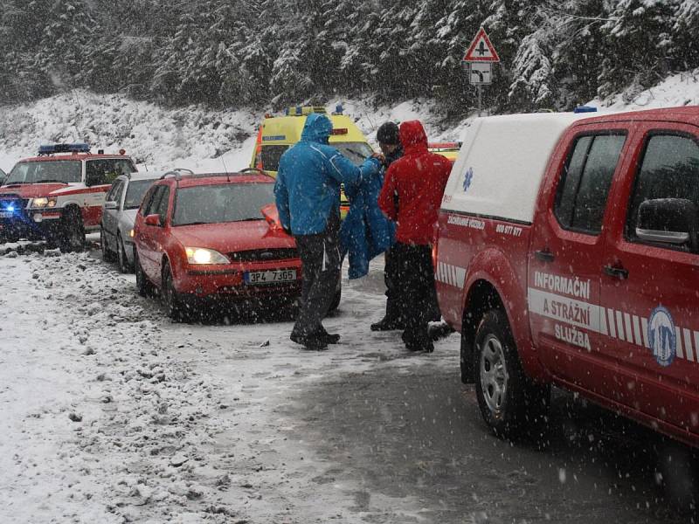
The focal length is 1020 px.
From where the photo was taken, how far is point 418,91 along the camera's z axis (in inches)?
1411

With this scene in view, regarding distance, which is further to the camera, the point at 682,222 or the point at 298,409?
the point at 298,409

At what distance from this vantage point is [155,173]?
1689 cm

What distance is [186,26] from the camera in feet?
169

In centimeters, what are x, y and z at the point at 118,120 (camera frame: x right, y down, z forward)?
(-1303, -796, 5728)

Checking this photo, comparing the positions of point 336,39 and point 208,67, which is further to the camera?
point 208,67

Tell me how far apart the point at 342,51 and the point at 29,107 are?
31.6m

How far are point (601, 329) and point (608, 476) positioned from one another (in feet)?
3.21

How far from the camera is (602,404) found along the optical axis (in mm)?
4977

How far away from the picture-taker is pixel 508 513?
479 cm

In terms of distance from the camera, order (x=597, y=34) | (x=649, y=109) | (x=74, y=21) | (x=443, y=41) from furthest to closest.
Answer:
(x=74, y=21)
(x=443, y=41)
(x=597, y=34)
(x=649, y=109)

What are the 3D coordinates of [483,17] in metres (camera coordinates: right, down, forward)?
(3.85, -7.04, 29.19)

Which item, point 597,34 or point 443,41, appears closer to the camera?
point 597,34

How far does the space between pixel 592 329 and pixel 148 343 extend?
5607mm

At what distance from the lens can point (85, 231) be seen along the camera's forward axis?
19594 mm

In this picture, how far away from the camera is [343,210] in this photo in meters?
16.6

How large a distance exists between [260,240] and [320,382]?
3.26m

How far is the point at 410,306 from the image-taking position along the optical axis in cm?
881

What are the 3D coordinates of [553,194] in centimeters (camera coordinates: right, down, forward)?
(108, -36, 539)

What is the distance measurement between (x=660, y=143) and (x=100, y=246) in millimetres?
17576

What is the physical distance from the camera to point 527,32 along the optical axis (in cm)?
2781

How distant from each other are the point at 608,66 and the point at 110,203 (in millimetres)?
13108

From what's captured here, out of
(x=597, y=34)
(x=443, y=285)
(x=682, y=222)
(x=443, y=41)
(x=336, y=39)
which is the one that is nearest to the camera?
(x=682, y=222)
